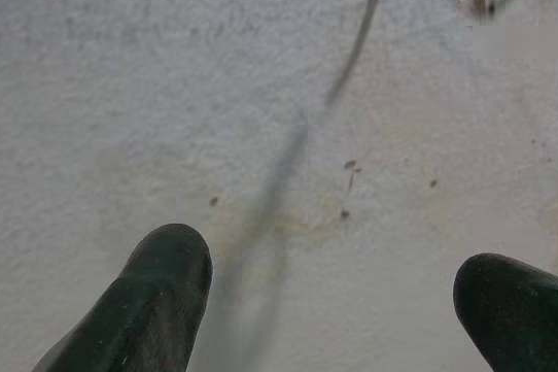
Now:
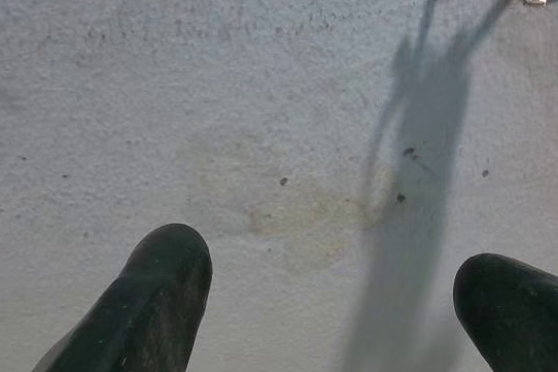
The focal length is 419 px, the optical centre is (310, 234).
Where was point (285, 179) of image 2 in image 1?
[215, 199]
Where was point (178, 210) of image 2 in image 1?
[90, 240]
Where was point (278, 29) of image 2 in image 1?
[194, 30]
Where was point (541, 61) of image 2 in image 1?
[484, 66]
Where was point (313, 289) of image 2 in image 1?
[255, 315]
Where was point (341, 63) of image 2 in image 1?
[270, 69]
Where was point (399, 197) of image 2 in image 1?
[343, 213]
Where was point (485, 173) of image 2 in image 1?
[433, 184]
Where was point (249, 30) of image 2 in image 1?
[159, 31]
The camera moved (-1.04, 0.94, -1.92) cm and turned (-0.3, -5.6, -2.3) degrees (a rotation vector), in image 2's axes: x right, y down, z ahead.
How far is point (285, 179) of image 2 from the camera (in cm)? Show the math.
In image 1: (215, 199)
Lens distortion: small
With the camera's turn undone = (215, 199) rotated by (0.3, 5.6, 2.3) degrees = (259, 194)
Parallax in x = 259 - 285 = -26 px
Pixels from centre = 259 - 310 = -51 px
Depth = (focal length * move right - pixels from centre * move ahead) / parallax = (419 * (-1.04) - (-51) * (-1.92)) / (-26) = (-435.76 - 97.92) / (-26) = -533.68 / (-26) = 20.5 cm
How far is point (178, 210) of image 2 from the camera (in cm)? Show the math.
In image 1: (90, 240)
Lens distortion: small
With the camera's turn undone = (90, 240) rotated by (0.3, 5.6, 2.3) degrees = (140, 230)
Parallax in x = 140 - 178 = -38 px
Pixels from centre = 140 - 310 = -170 px
Depth = (focal length * move right - pixels from centre * move ahead) / parallax = (419 * (-1.04) - (-170) * (-1.92)) / (-38) = (-435.76 - 326.4) / (-38) = -762.16 / (-38) = 20.1 cm
